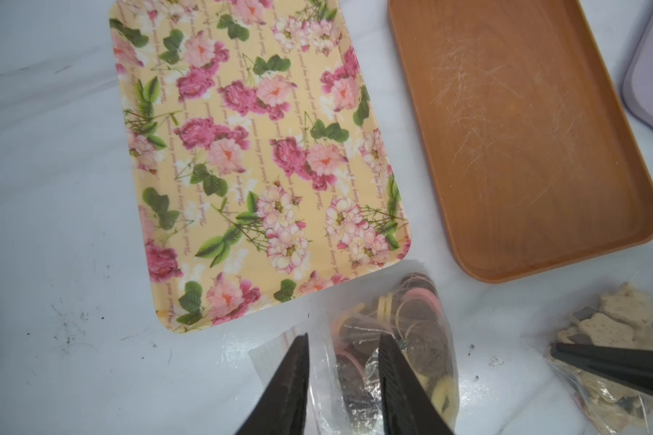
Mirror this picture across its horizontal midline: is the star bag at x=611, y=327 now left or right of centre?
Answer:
right
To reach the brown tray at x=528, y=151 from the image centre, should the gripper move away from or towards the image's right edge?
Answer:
towards
